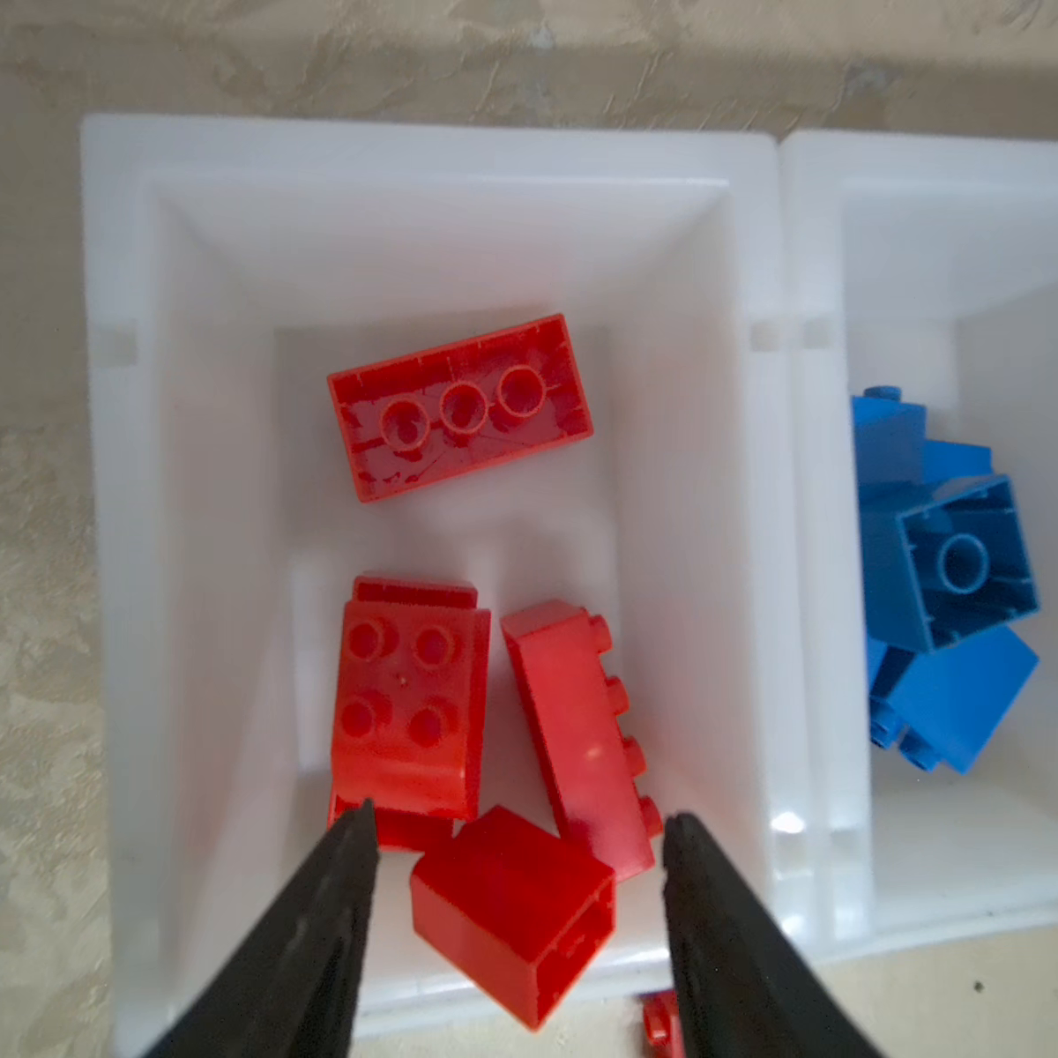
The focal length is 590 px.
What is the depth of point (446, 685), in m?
0.13
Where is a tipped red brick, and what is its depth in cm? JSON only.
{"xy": [510, 906], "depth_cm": 13.0}
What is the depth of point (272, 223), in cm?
11.3
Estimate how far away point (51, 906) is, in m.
0.16
